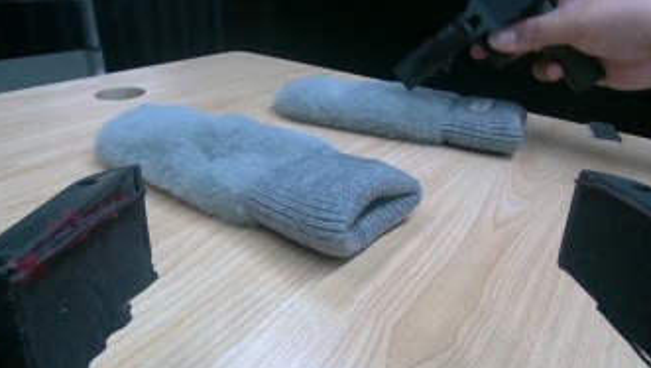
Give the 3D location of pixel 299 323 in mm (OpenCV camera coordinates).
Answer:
(-11, 57, 177)

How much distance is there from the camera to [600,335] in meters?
0.179

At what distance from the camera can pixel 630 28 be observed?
280mm

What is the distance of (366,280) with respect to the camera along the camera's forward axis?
20.3cm

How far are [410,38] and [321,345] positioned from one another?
1.793 ft

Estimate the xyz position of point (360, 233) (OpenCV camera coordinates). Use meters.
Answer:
(0.017, 0.024, 0.215)

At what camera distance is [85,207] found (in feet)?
0.223

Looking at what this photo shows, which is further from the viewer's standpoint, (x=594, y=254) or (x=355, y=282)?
(x=355, y=282)

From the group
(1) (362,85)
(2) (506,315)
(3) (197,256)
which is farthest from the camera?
(1) (362,85)

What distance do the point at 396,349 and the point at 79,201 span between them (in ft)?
0.440

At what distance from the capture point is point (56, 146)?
31.6cm

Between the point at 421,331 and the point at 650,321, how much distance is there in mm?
108

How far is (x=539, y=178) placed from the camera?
1.016ft

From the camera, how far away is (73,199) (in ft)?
0.228

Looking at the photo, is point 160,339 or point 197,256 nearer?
point 160,339

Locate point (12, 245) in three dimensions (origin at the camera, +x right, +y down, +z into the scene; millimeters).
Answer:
(-43, 8, 57)

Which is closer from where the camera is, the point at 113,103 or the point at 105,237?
the point at 105,237

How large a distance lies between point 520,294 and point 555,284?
0.021m

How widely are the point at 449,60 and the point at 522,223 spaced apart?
0.474 ft

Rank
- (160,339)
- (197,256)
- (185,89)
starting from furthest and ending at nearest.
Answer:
(185,89)
(197,256)
(160,339)

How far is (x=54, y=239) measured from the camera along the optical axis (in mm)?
61

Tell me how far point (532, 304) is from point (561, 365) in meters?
0.032

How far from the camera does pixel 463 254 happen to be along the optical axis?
8.84 inches
